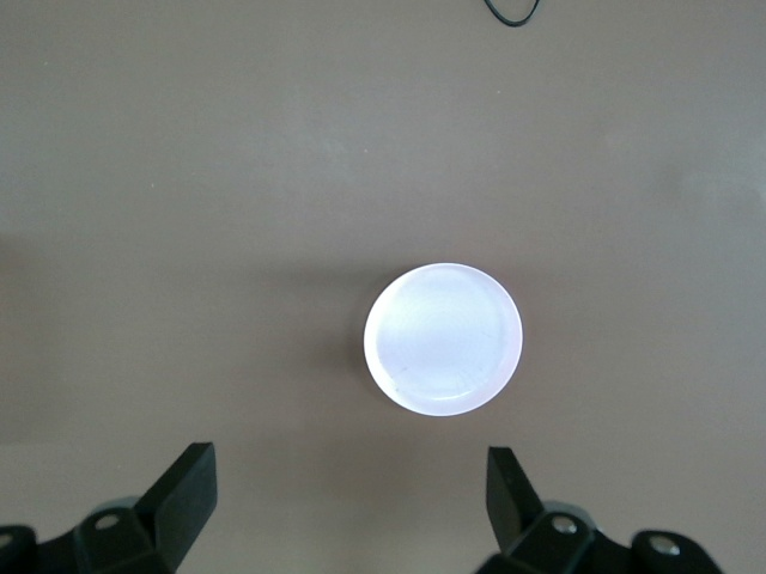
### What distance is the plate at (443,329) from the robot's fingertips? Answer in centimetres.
39.7

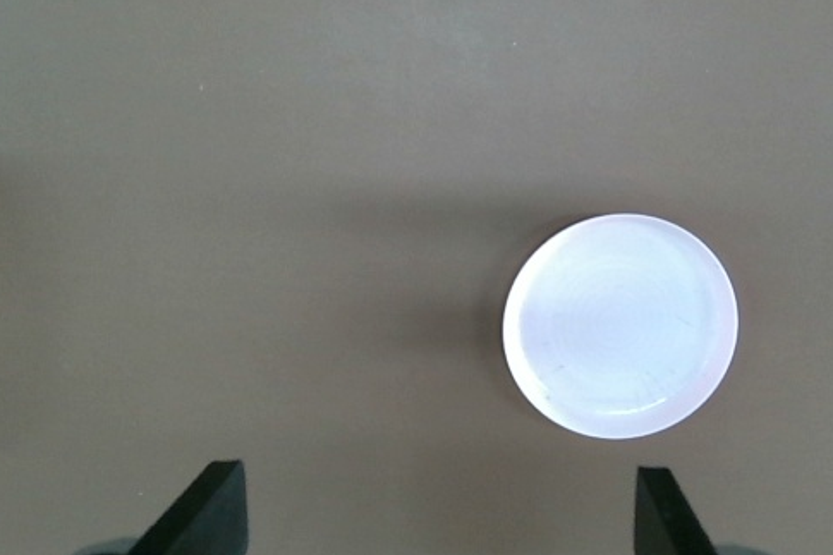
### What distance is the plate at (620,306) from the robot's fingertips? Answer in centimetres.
38.9

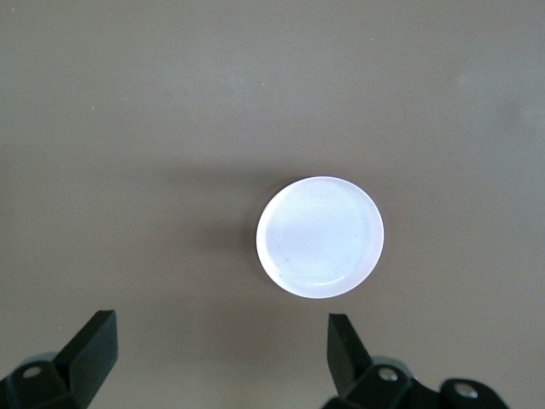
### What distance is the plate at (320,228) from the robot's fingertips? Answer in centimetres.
38.9

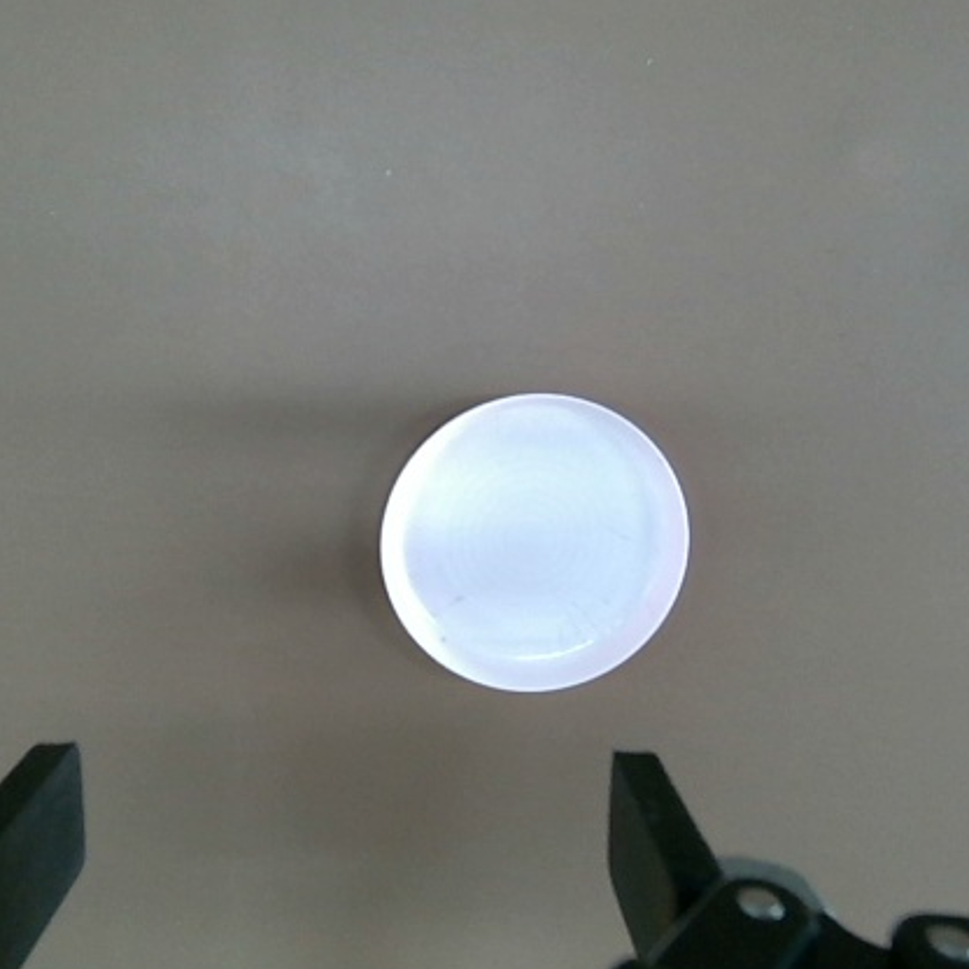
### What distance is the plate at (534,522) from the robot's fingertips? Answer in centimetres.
39.8

